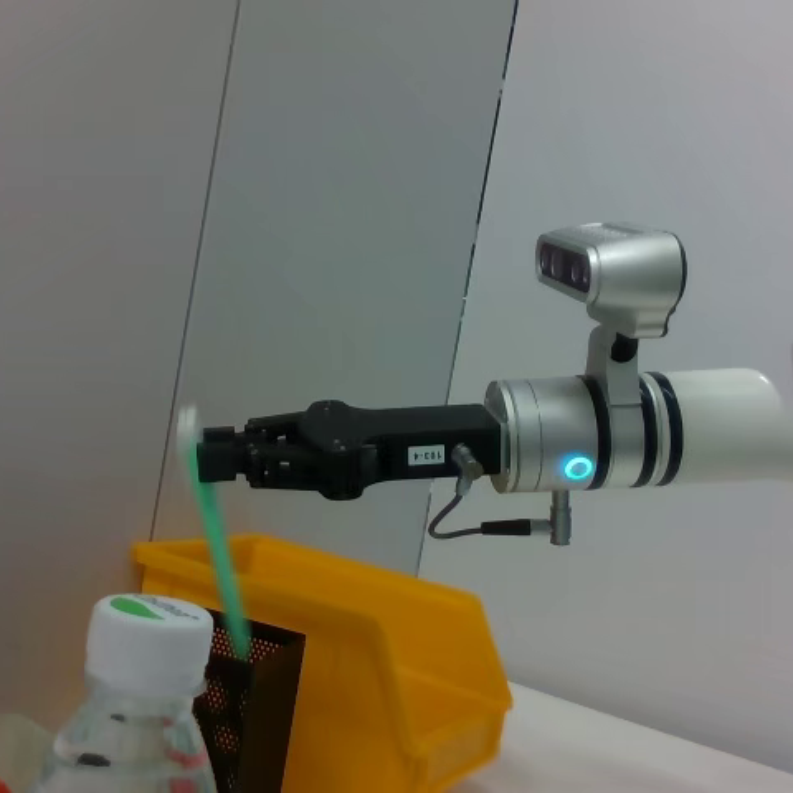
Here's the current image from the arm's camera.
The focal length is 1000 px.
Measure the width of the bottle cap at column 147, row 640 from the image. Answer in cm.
3.0 centimetres
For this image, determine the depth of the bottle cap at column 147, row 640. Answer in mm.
243 millimetres
